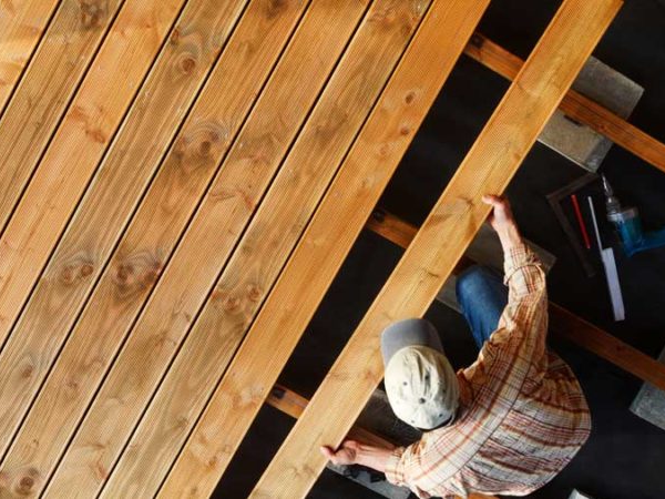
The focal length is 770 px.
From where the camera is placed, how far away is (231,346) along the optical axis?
123 inches

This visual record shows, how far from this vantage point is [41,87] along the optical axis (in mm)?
3020

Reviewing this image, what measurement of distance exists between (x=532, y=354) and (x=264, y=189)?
1211 mm

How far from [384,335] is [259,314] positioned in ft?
1.68

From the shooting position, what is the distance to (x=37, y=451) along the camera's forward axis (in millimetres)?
3168

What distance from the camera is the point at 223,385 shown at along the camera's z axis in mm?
3126

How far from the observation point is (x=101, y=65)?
301cm

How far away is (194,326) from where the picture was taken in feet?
10.2

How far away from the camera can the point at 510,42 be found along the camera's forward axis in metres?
3.75

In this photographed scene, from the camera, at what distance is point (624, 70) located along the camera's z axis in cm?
376

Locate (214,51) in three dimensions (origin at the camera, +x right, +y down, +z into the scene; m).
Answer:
(-0.46, -0.78, 3.01)

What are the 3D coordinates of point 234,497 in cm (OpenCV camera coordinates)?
(-51, 130, 402)

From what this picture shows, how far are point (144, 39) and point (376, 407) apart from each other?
1.99 m

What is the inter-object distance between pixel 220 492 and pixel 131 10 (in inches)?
96.1

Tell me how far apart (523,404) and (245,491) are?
72.7 inches

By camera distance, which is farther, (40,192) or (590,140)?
(590,140)

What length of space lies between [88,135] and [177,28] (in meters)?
0.55

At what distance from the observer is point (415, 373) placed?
262 centimetres

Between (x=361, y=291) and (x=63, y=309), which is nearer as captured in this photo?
(x=63, y=309)

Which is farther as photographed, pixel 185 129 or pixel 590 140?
pixel 590 140

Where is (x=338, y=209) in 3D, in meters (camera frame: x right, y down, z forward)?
(0.02, -0.16, 3.04)
